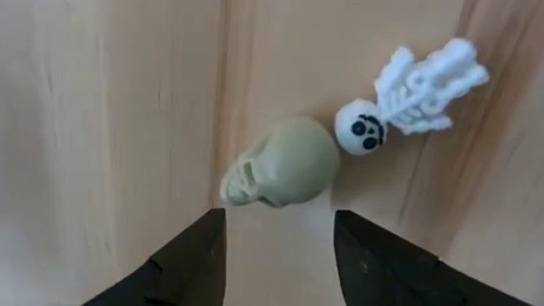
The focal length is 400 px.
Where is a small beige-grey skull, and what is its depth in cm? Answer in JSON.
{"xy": [281, 173], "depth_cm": 9.5}
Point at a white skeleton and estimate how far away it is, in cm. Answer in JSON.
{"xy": [417, 85], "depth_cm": 9.0}
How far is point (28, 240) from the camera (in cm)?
14.2
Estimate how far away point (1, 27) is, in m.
0.108
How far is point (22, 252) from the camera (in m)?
0.145
